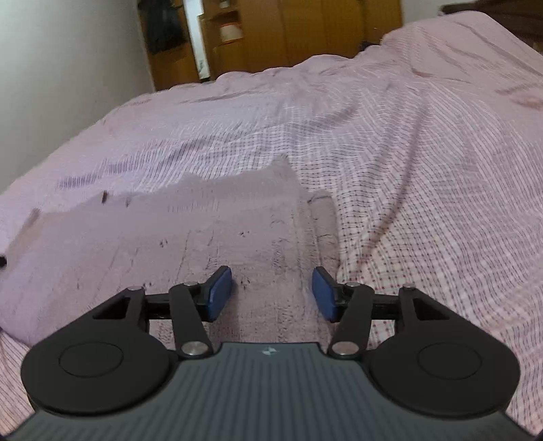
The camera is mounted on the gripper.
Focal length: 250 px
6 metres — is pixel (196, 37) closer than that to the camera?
Yes
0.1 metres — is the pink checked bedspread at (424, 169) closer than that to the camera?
No
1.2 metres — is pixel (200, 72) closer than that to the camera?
No
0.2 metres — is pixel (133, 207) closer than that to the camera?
No
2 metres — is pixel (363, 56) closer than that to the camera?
Yes
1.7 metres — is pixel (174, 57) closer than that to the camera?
No
